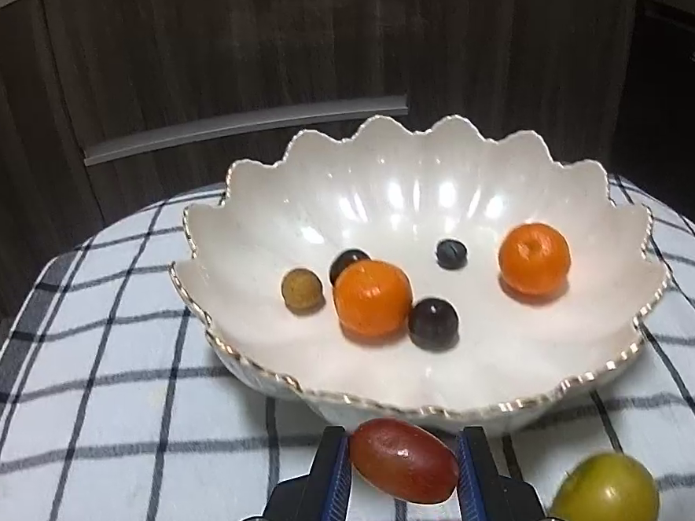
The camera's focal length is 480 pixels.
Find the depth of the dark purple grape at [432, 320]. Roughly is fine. 26 cm
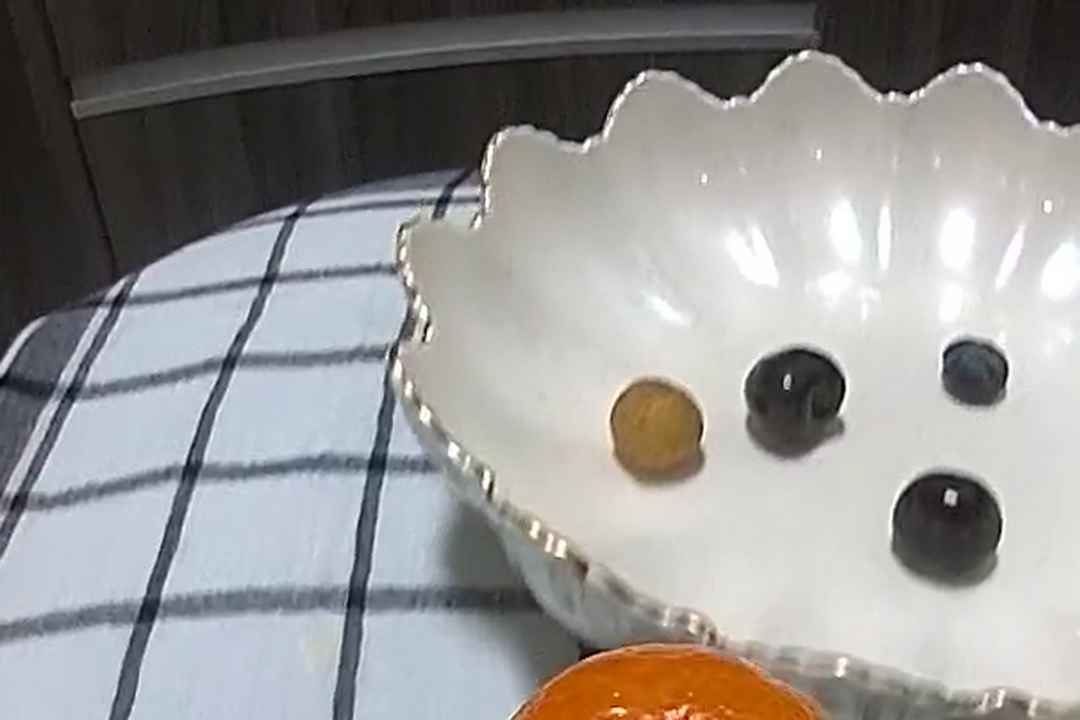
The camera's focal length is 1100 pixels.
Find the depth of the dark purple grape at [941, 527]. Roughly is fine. 27 cm
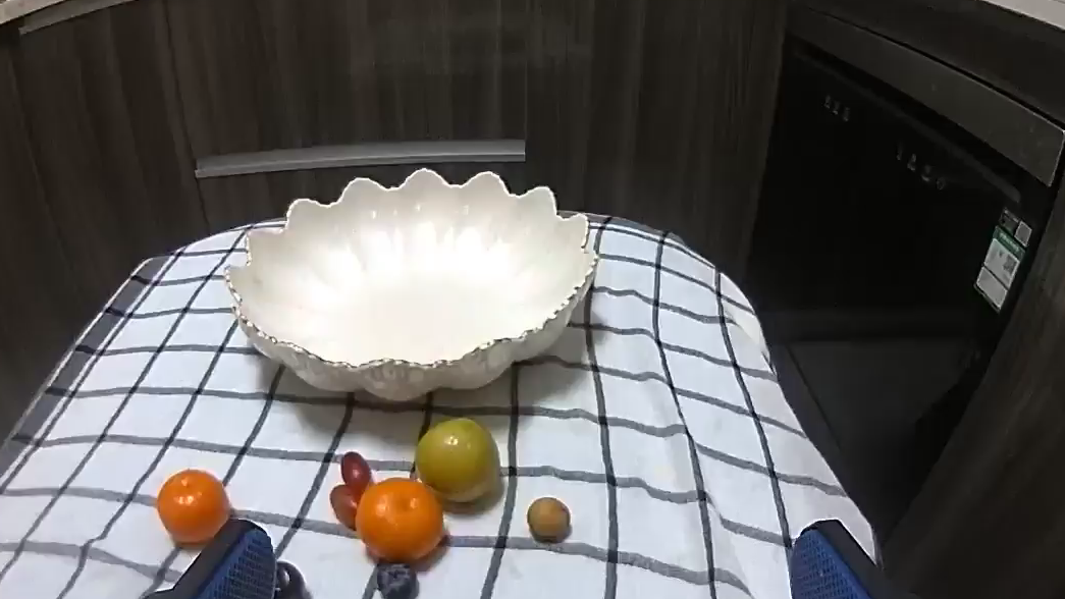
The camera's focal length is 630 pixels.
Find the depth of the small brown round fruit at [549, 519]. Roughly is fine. 32 cm
